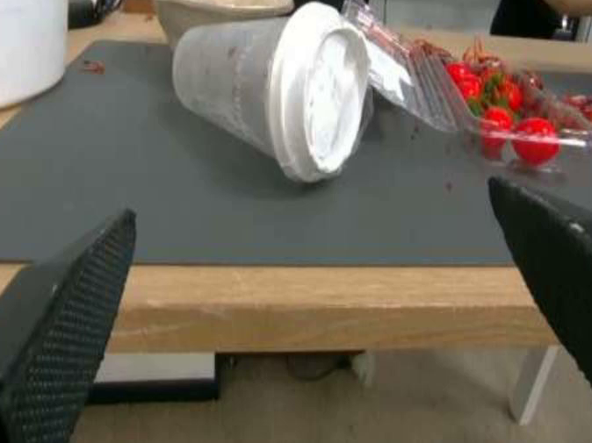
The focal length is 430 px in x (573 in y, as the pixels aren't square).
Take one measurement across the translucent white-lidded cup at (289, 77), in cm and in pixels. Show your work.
True size ≈ 12.9 cm
Opposite edges: (211, 25), (359, 125)
Apparent size = sqrt((359 - 211)^2 + (125 - 25)^2) = 179 px
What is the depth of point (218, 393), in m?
1.135
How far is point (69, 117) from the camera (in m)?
0.367
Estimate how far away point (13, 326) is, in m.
0.077
